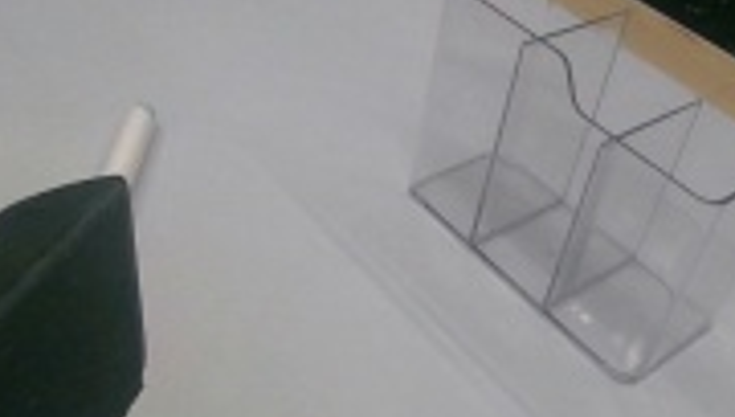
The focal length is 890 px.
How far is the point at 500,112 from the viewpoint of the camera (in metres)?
0.320

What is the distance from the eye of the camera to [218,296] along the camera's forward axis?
0.318 m

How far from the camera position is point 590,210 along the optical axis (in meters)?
0.296

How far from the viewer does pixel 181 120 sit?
39.4 centimetres

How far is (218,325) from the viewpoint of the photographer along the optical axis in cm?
30.8

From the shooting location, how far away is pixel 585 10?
334mm

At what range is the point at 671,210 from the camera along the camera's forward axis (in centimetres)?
27.0

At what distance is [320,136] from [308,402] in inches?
5.74

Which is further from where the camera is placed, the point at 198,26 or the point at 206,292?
the point at 198,26

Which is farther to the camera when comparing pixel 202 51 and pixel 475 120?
pixel 202 51

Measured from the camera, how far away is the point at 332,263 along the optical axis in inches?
13.35

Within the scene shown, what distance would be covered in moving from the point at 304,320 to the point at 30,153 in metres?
0.136

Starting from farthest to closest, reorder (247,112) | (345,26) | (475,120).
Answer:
1. (345,26)
2. (247,112)
3. (475,120)

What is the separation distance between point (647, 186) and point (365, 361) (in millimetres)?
111

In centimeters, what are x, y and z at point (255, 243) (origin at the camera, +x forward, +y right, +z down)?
(34.2, -4.2, 1.3)

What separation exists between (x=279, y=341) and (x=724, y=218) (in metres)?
0.151

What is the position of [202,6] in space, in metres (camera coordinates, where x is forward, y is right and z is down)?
(0.472, -0.087, -0.108)

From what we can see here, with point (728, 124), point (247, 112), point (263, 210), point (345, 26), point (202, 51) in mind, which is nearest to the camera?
point (728, 124)

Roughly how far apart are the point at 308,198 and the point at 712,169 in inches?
6.22

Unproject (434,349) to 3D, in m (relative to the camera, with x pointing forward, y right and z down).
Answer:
(0.314, 0.024, 0.049)

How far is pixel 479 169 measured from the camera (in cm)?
33.8

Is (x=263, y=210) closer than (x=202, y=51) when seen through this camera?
Yes

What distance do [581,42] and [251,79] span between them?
0.172 metres
